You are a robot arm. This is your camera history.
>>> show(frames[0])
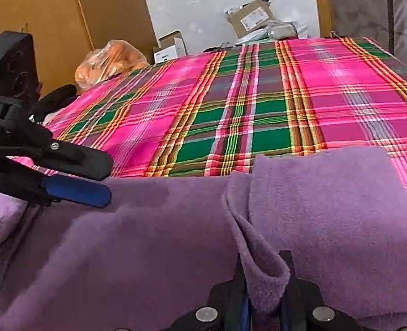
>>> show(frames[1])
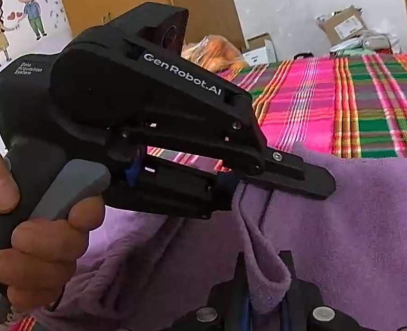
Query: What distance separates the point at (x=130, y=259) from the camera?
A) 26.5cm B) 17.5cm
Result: B
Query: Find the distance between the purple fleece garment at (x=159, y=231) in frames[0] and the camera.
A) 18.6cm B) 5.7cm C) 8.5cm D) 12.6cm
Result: A
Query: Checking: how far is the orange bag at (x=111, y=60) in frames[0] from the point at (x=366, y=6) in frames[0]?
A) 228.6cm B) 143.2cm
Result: B
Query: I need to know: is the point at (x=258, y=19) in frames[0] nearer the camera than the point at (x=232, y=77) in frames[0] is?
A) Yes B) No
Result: B
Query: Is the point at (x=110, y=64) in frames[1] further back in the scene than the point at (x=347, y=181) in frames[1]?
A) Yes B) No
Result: B
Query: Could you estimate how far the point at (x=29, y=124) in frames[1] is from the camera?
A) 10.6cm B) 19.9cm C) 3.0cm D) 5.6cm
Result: A
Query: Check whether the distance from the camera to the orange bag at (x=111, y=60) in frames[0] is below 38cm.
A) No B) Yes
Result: A
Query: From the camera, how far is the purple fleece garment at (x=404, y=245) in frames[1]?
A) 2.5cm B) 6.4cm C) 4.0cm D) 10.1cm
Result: D
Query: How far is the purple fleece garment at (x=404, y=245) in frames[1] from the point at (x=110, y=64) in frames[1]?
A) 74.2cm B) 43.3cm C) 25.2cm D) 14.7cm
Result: D
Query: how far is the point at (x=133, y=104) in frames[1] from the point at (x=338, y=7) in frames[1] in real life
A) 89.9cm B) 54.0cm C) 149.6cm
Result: C
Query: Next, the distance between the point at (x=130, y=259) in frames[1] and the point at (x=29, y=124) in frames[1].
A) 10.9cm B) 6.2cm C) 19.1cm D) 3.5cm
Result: A
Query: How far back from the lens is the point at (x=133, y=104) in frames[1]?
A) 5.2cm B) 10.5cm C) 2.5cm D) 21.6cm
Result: B
